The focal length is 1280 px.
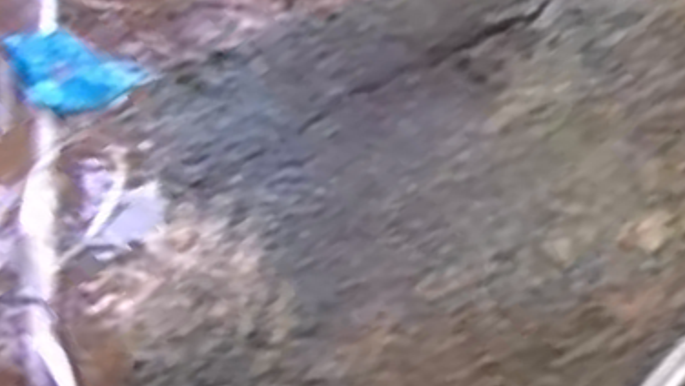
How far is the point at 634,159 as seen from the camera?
1.031 metres

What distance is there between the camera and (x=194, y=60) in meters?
1.203

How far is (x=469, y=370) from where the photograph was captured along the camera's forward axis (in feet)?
3.207

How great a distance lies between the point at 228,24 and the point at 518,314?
16.75 inches

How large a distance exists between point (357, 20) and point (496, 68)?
0.134 metres

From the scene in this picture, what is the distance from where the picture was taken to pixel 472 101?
3.574 feet

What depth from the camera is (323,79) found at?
3.705 feet

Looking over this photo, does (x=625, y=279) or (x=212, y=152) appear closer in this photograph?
(x=625, y=279)

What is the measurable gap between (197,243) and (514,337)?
279 mm

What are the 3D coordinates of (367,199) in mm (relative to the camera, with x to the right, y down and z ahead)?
(20, 5, 1069)

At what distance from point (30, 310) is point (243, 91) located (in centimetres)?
26.9

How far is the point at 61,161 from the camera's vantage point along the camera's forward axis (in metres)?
1.117

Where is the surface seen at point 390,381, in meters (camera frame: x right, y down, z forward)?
(0.037, 0.146, 0.987)

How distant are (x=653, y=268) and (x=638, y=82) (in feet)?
0.538

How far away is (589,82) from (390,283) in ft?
0.772

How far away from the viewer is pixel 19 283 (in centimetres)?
105.8

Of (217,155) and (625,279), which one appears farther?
(217,155)

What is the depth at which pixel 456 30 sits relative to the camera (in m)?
1.117

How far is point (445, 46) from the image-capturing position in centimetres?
111.5

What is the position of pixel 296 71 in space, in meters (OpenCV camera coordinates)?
(-0.041, -0.107, 1.137)
